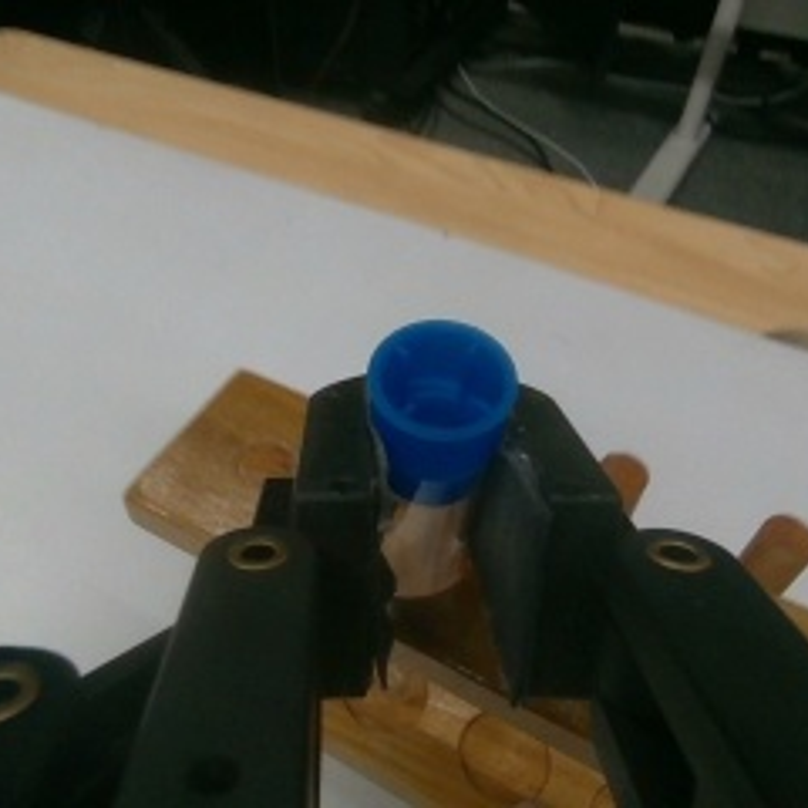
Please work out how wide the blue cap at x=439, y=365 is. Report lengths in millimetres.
13
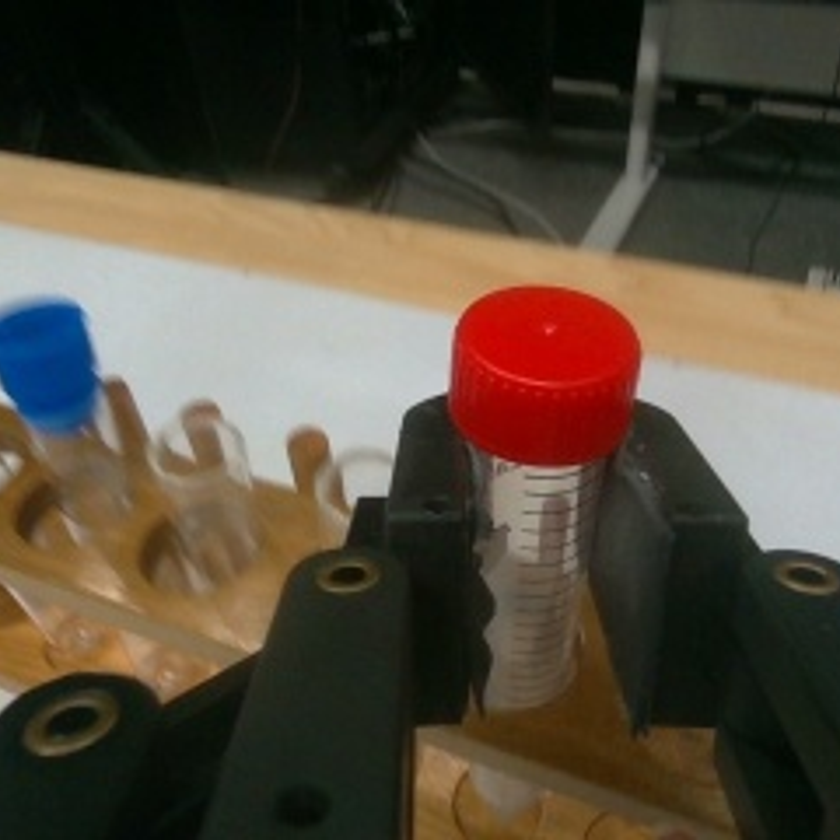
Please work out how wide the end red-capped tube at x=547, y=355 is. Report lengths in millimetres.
17
